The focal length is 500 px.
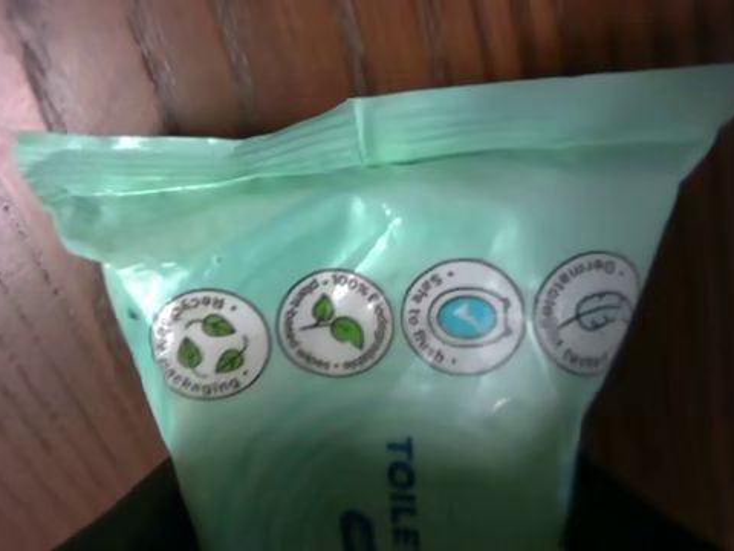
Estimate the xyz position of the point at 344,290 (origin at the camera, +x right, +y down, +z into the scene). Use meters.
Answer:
(-0.003, 0.002, 0.064)

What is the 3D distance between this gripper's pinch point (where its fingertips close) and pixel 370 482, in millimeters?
31

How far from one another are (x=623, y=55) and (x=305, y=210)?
0.195 feet

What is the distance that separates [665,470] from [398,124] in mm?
99

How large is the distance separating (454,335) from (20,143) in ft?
0.244

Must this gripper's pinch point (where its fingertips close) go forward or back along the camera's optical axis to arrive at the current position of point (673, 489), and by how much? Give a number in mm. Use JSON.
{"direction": "forward", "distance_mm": 18}

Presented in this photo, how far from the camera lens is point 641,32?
81mm

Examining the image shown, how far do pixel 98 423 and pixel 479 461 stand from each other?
0.247 feet

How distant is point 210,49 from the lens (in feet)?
0.252

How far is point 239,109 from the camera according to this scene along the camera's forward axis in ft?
0.263

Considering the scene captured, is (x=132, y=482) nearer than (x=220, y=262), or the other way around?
(x=220, y=262)

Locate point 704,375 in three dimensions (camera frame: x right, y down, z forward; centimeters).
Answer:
(7.0, 2.1, 10.3)

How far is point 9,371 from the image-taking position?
0.300 ft

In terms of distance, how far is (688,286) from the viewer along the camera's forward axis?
3.79 inches

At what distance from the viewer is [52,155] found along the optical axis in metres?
0.077

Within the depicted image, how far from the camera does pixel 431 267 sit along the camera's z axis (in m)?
0.064

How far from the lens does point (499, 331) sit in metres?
0.064

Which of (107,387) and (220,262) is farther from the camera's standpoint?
(107,387)

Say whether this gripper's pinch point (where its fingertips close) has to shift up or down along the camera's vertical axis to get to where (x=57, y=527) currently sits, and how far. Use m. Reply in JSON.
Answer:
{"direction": "down", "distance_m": 0.020}

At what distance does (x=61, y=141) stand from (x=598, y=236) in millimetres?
81

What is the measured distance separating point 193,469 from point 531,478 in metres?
0.045

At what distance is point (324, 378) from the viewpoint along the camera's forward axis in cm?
6.5

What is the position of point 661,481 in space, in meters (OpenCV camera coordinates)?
(0.066, 0.046, 0.112)

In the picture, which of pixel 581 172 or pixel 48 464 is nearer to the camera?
pixel 581 172

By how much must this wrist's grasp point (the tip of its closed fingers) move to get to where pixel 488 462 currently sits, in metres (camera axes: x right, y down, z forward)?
(0.018, -0.010, -0.031)
